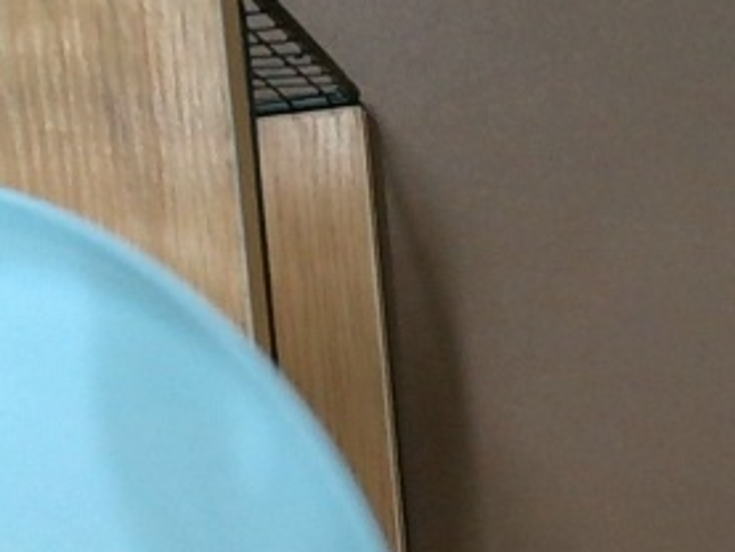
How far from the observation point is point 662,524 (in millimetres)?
332

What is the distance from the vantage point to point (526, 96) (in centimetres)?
34.5

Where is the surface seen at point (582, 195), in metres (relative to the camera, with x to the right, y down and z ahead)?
(0.071, -0.026, 0.341)

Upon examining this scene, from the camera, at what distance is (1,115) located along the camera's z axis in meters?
0.202

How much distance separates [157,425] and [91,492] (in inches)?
0.73

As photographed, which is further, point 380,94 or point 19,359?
point 380,94

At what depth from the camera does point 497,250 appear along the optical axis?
345 millimetres

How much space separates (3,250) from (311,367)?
163 mm

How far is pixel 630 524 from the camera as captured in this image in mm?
333

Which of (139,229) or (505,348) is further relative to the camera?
(505,348)

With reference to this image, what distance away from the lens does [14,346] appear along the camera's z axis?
17.9cm

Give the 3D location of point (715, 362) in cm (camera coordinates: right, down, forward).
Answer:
(11.4, 2.8, 33.1)

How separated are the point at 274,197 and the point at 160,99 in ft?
0.466

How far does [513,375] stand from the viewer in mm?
343

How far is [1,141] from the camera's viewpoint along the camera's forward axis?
7.94 inches

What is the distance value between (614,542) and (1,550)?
0.216 m

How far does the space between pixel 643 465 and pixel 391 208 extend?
0.394 feet

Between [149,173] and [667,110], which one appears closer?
[149,173]

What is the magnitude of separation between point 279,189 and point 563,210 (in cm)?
9.3

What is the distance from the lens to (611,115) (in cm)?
34.0

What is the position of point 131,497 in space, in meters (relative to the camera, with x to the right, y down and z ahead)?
(-0.040, 0.038, 0.174)
